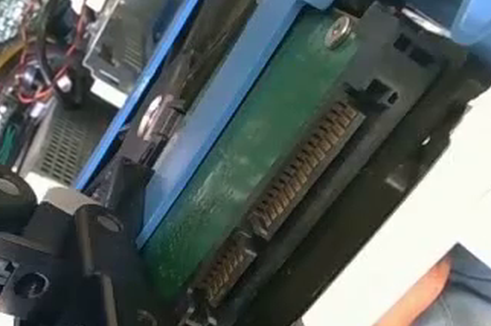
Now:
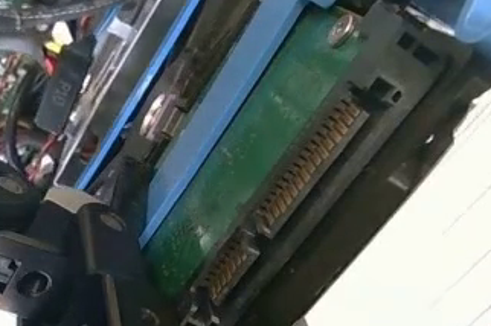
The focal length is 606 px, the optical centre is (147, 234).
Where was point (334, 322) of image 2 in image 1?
hidden
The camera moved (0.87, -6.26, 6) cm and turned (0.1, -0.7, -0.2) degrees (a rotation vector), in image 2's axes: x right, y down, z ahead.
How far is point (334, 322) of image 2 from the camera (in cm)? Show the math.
In image 1: hidden, so can't triangulate
Estimated depth ≈ 46.1 cm
